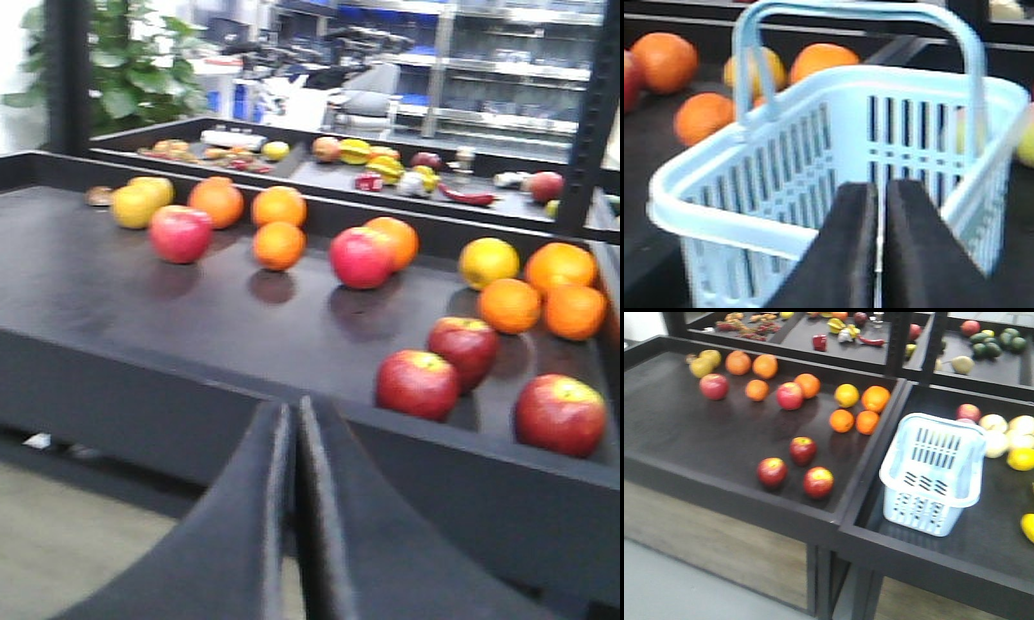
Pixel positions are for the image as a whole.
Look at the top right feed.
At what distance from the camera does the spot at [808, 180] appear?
Looking through the camera, the spot at [808, 180] is about 636 millimeters away.
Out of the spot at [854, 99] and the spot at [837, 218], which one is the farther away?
Of the spot at [854, 99] and the spot at [837, 218], the one sitting further away is the spot at [854, 99].
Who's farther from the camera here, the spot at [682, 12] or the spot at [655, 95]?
Comparing how far the spot at [682, 12] and the spot at [655, 95] are from the camera, the farther is the spot at [682, 12].
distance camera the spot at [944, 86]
The distance between the camera and the spot at [944, 86] comes out to 616 millimeters.
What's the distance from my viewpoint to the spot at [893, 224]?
The spot at [893, 224] sits 102 millimeters from the camera.
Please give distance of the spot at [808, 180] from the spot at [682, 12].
The spot at [682, 12] lies at a distance from the spot at [808, 180] of about 775 millimeters.
